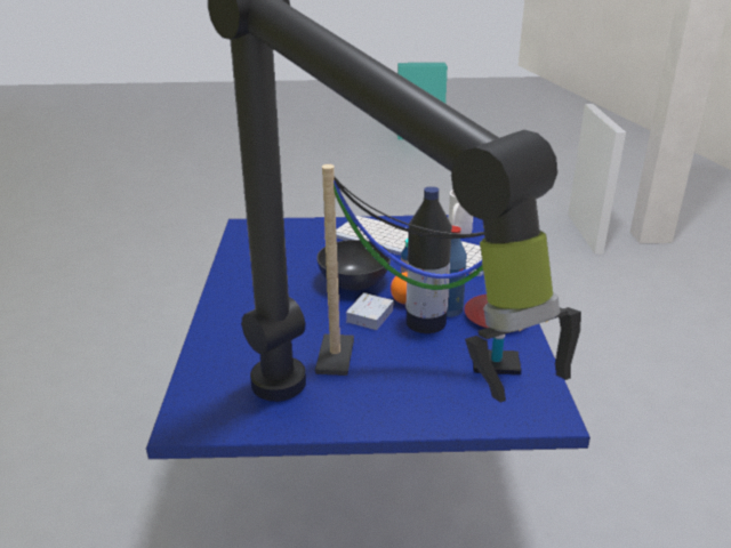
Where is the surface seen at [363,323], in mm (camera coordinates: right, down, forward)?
(-4, 107, 1455)

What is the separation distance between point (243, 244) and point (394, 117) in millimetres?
1088

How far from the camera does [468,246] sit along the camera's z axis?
5.739 ft

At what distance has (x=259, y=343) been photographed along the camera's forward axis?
1.19m

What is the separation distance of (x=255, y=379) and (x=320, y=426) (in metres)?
0.16

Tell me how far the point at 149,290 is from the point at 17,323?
49.6cm

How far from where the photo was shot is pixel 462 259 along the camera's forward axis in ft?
4.68

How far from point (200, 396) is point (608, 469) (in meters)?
1.22

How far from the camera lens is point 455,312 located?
1.49m

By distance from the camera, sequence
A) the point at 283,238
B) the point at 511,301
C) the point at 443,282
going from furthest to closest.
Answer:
the point at 443,282, the point at 283,238, the point at 511,301

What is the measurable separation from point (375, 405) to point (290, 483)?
2.469 ft

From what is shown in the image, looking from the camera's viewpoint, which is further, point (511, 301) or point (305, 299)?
point (305, 299)

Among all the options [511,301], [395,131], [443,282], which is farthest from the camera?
[443,282]

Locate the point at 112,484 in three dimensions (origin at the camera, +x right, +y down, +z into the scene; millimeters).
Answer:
(-700, 583, 1871)

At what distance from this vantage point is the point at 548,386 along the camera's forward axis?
127.9 centimetres

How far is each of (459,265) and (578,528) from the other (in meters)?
0.81

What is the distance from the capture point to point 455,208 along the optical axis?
1.78 meters

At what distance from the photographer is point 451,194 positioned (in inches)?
72.18

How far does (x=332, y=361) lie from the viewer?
132.9cm

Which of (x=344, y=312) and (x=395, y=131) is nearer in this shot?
(x=395, y=131)

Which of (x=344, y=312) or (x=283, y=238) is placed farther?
(x=344, y=312)

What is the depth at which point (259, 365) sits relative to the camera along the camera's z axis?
4.217 ft

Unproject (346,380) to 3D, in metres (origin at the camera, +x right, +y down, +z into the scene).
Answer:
(-0.036, 0.205, 1.299)
